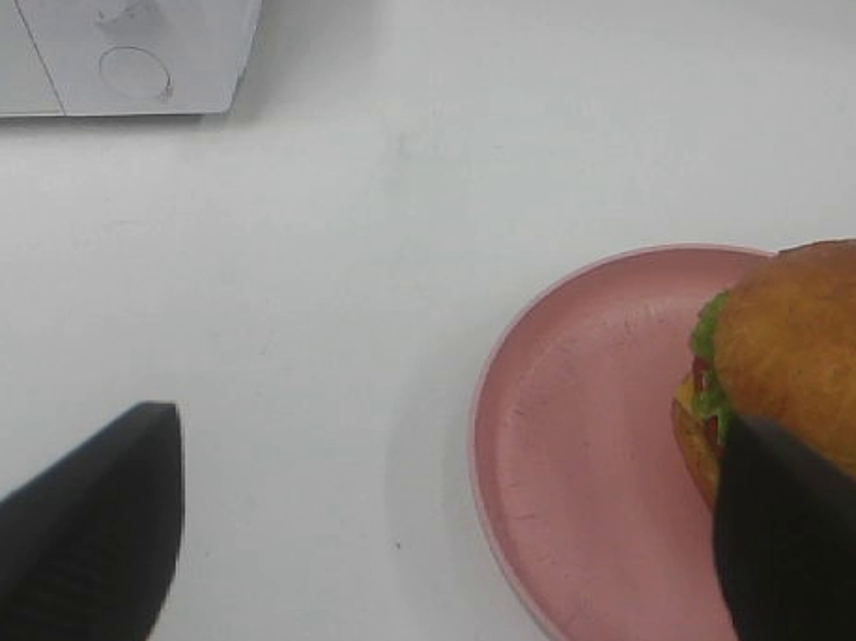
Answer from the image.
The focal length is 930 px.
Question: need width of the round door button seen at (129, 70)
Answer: approximately 3.6 cm

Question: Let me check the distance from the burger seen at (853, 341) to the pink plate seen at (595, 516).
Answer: approximately 12.3 cm

